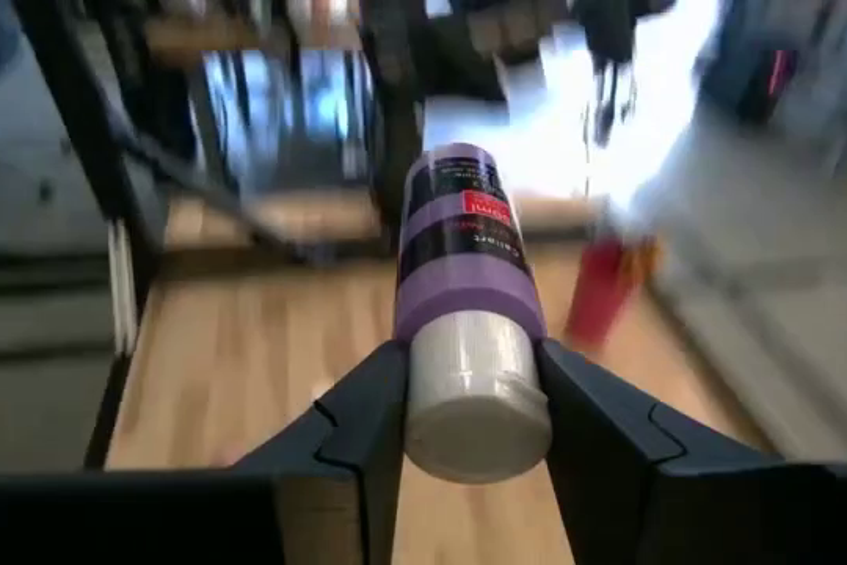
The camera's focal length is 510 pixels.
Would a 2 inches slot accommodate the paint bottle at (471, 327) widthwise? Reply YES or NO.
YES

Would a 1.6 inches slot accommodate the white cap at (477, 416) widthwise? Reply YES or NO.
YES

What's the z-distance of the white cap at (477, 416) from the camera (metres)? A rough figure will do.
0.09 metres

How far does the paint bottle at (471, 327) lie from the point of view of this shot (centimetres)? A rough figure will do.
9 centimetres

